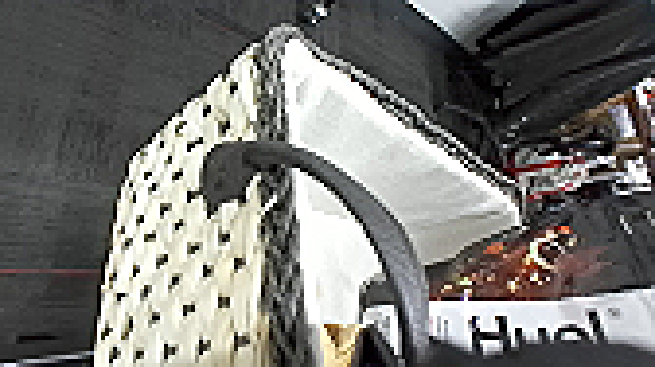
How far is it from the point at (52, 294) over to the floor @ (79, 146)? Round it.
Answer: 29 cm
What is the distance between the point at (52, 169) and the point at (150, 52), measured point to point? Round it.
Answer: 37 cm
Estimate the real-world distance between the point at (134, 40) and the point at (48, 310). Round it.
Answer: 61 cm
For the point at (79, 185) and the point at (150, 52), which is farther from the camera?
Answer: The point at (150, 52)
